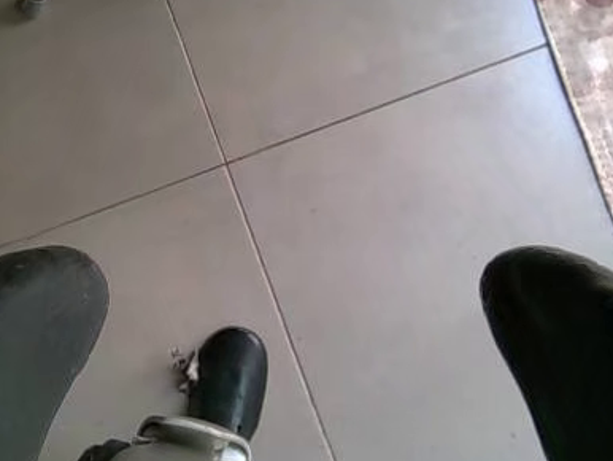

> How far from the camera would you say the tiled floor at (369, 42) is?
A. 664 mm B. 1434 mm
A.
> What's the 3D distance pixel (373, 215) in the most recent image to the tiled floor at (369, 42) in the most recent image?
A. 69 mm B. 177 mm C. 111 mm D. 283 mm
B.
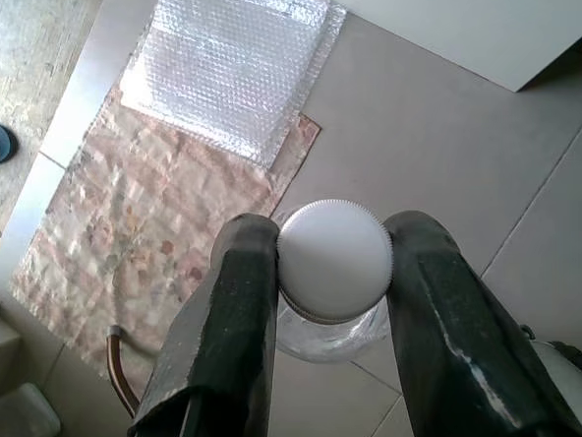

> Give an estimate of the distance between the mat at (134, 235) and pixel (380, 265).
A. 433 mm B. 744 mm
B.
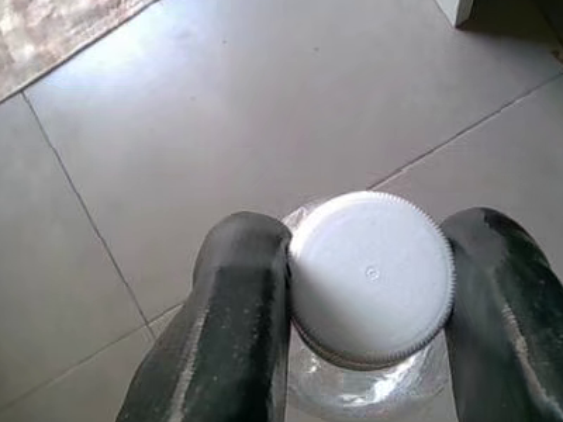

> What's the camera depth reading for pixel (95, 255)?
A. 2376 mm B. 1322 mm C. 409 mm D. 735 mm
D.
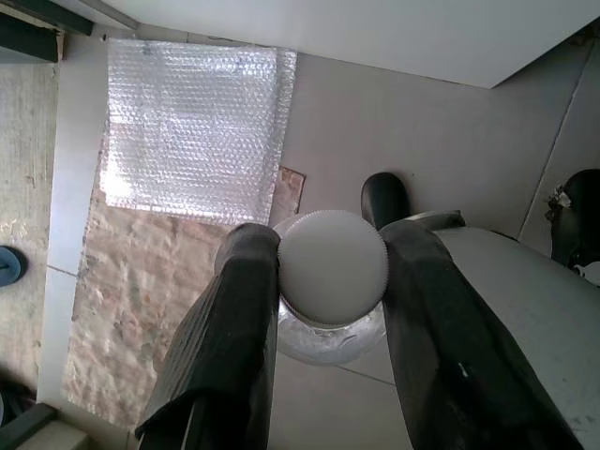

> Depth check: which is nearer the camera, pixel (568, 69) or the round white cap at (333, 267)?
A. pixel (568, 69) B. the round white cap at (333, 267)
B.
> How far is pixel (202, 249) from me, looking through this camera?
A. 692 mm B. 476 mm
A.
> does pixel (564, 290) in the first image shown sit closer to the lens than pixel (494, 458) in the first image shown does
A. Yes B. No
A.
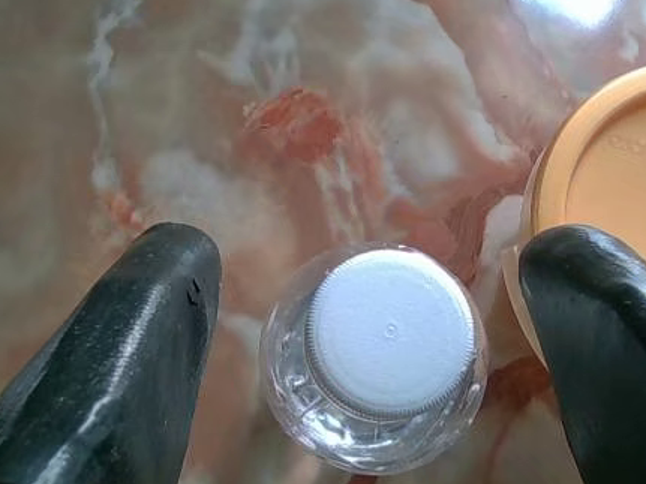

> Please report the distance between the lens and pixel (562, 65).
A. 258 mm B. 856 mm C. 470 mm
A.
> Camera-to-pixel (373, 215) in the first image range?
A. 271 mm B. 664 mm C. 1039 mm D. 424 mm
B.
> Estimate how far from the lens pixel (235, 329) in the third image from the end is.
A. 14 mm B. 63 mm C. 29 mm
B.
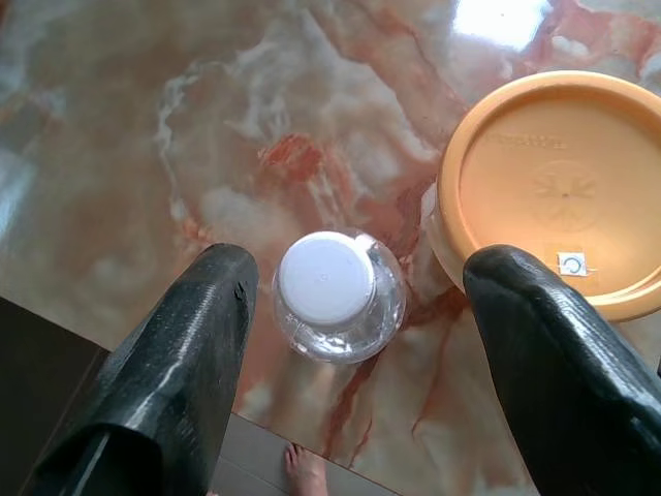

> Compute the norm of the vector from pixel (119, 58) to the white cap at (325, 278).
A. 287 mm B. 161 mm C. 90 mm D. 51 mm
A.
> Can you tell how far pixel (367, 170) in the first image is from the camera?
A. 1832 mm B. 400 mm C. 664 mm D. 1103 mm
C.
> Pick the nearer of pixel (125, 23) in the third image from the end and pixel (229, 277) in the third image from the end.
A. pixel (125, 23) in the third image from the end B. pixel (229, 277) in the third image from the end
B.
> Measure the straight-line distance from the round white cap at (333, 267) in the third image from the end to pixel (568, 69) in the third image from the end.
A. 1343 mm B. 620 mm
B.
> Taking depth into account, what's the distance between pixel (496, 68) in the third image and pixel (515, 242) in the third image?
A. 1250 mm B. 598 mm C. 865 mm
B.
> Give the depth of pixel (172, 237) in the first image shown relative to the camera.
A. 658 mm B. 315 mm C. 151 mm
A.
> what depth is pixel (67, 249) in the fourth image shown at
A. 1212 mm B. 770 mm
B.
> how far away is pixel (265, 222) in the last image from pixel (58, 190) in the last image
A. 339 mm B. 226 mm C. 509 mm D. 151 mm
D.
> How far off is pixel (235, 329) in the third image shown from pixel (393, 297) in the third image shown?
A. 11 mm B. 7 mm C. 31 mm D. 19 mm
C.
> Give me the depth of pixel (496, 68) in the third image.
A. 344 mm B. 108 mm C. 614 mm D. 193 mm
C.
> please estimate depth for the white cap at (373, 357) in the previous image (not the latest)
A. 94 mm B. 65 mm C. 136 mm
A.
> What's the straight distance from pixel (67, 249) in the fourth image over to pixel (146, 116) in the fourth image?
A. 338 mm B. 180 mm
A.
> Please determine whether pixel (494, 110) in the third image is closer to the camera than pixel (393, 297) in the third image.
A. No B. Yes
A.
